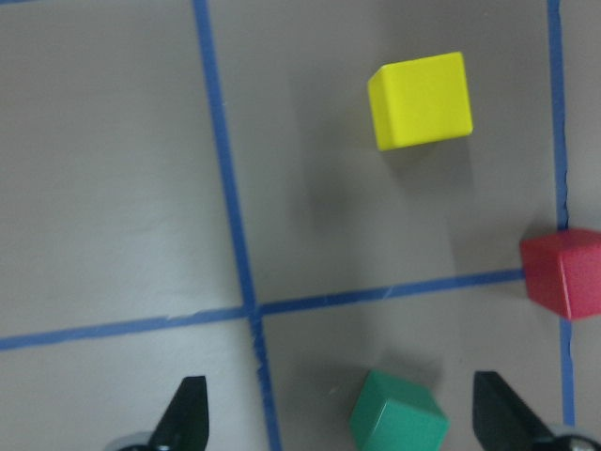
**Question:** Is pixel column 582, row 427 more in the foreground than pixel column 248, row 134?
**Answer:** Nope

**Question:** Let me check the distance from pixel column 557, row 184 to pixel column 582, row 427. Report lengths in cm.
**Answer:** 20.2 cm

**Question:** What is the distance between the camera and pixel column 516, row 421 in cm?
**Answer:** 11.4 cm

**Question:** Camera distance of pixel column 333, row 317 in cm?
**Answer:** 32.8 cm

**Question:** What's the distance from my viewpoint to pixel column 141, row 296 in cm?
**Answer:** 31.8 cm

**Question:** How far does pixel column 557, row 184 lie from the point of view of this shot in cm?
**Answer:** 32.3 cm

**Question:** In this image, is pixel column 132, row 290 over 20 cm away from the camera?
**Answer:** Yep

